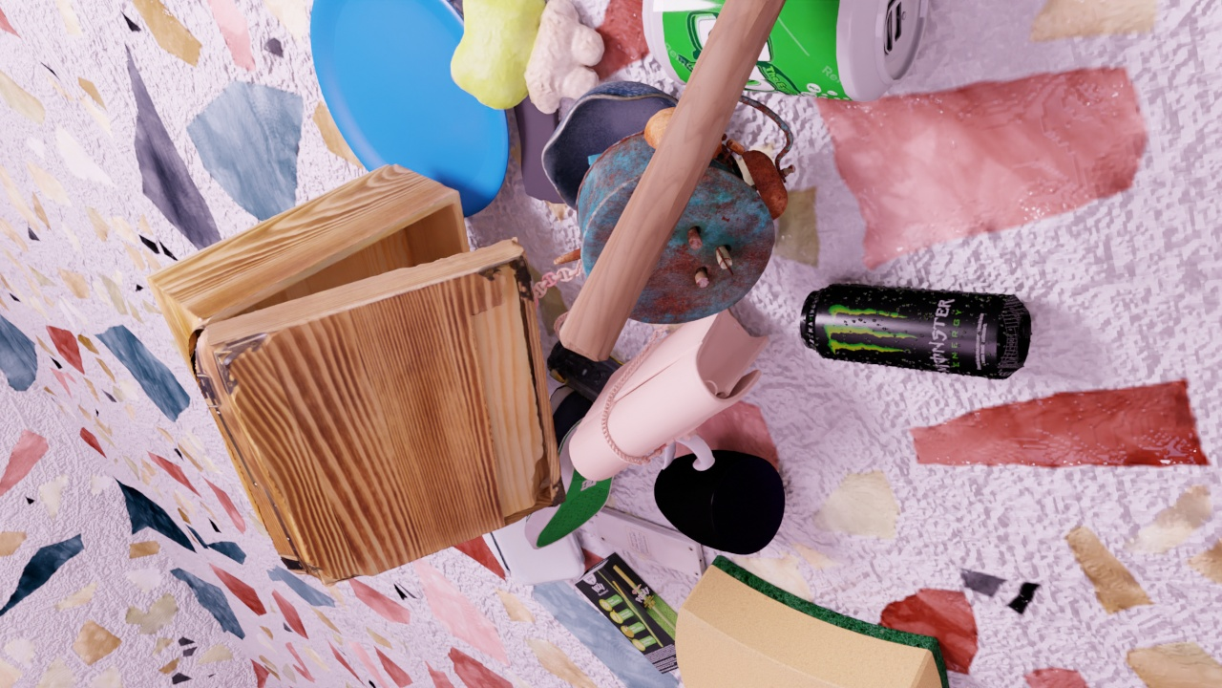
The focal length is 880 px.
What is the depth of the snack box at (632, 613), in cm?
101.3
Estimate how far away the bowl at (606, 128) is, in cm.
60.8
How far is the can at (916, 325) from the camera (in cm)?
56.8
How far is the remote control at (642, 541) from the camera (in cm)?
92.9
